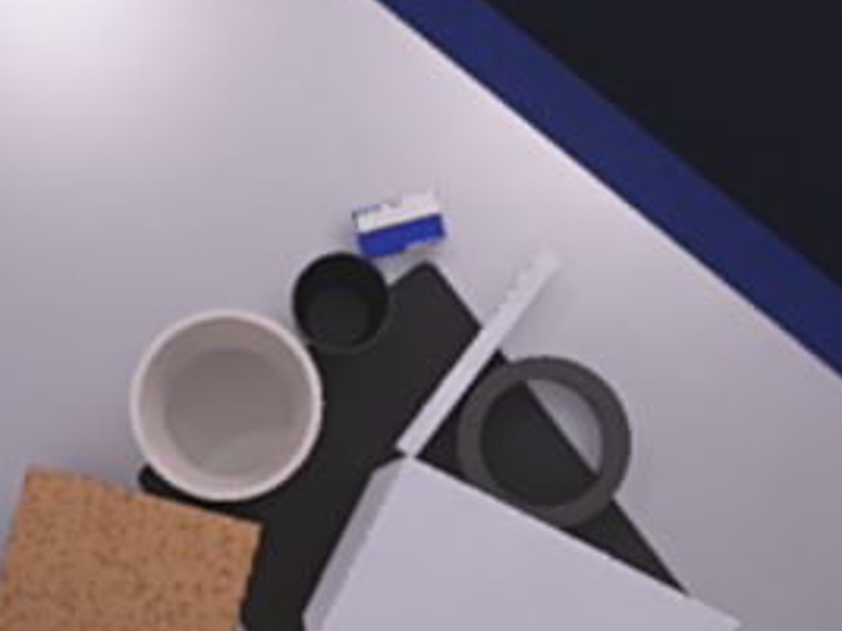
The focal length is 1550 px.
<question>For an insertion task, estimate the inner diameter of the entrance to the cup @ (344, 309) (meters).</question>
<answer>0.054</answer>
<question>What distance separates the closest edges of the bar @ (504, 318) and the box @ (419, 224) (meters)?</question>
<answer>0.050</answer>
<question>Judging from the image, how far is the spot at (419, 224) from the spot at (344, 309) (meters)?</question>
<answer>0.067</answer>
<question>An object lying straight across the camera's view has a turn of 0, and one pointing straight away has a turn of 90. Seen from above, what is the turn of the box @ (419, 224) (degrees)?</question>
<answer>15</answer>
